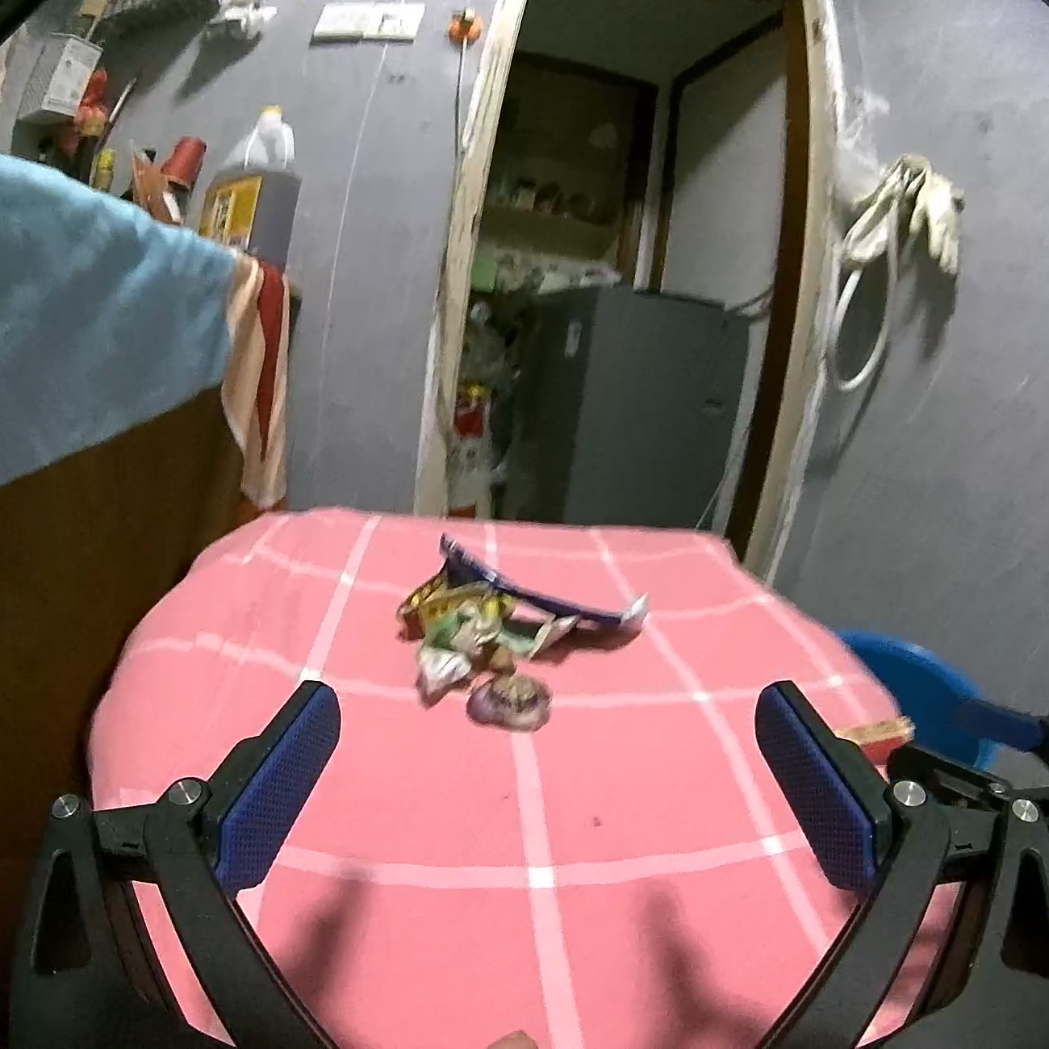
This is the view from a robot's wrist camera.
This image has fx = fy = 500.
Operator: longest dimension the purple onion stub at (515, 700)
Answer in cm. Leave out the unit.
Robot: 3.8
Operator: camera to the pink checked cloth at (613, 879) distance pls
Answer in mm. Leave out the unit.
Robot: 155
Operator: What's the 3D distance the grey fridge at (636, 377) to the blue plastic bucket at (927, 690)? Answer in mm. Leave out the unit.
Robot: 951
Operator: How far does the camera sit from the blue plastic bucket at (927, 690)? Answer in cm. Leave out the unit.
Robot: 45.9
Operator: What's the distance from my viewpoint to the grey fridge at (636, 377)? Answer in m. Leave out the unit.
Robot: 1.159
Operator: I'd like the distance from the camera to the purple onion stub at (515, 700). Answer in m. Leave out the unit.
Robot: 0.224
